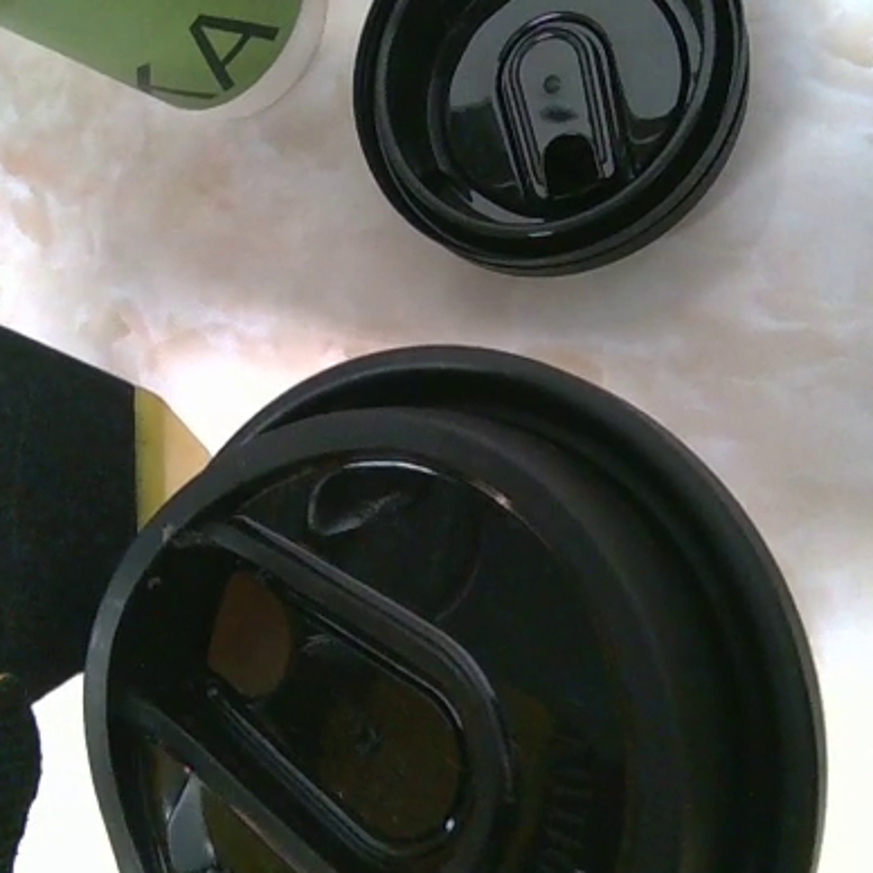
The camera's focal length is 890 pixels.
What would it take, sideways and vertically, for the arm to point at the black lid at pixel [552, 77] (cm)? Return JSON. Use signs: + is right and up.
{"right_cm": 2.2, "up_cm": 4.7}
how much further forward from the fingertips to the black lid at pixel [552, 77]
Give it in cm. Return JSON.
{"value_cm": 15.1}
